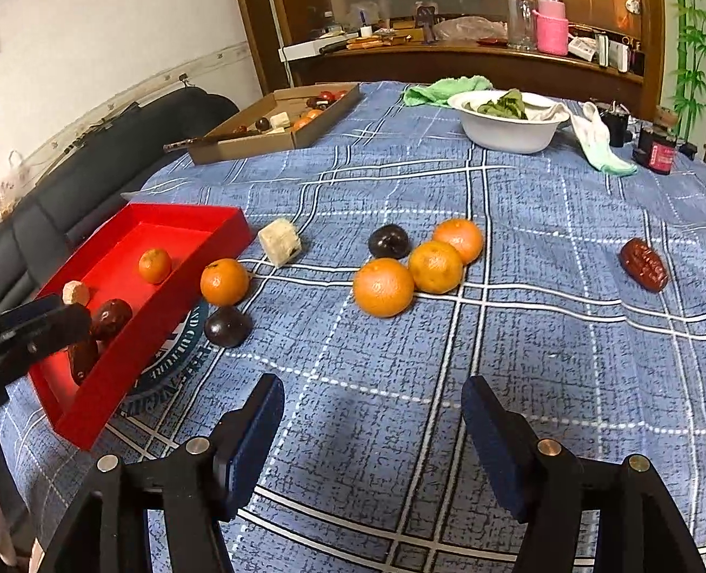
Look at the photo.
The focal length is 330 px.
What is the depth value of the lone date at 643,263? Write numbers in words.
sixteen centimetres
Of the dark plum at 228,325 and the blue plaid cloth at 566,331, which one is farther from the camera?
the dark plum
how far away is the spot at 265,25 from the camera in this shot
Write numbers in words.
one hundred eleven centimetres
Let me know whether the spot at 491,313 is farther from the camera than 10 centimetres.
yes
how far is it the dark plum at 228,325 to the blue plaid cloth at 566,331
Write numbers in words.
twenty centimetres
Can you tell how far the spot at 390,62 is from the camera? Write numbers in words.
eighty centimetres
